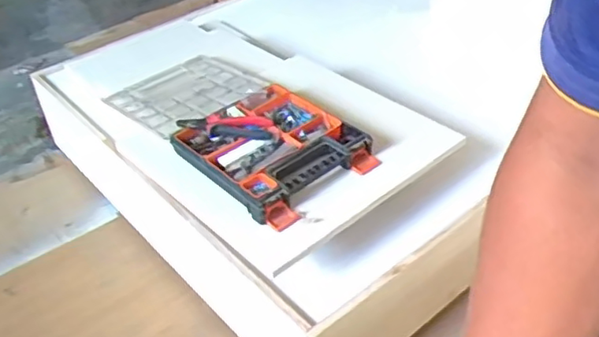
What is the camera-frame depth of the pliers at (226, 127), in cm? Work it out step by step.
Opposite edges: (176, 121), (274, 127)
True size across the line of sight ~ 20.5 cm
Size in pixels = sqrt((274 - 176)**2 + (127 - 121)**2) = 98 px
Focal length ~ 620 px
Depth = focal length * true size / size in pixels = 620 * 20.5 / 98 = 129.7 cm
